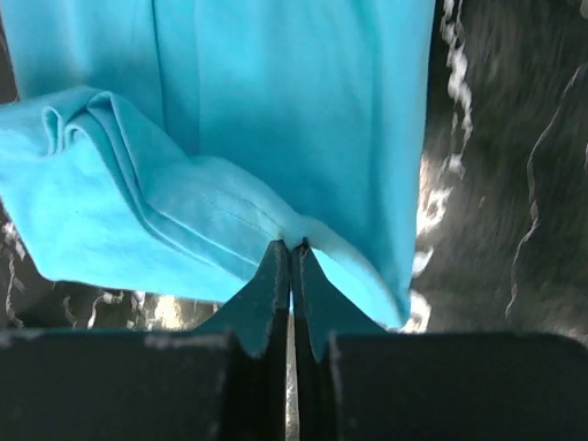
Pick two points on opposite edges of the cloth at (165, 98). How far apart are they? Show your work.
Real size ~ 20.1 cm
Endpoints: (19, 86), (423, 120)
Size in the image = sqrt((423 - 19)**2 + (120 - 86)**2) = 405 px
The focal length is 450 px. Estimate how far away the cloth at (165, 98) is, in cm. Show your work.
Distance from the camera = focal length * real size / size in the image = 450 * 20.1 / 405 = 22.3 cm
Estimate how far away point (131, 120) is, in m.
0.195
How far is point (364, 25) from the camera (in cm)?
18.6
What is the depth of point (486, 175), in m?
0.212
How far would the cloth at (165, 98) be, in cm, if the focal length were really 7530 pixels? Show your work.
Distance from the camera = focal length * real size / size in the image = 7530 * 20.1 / 405 = 373.7 cm
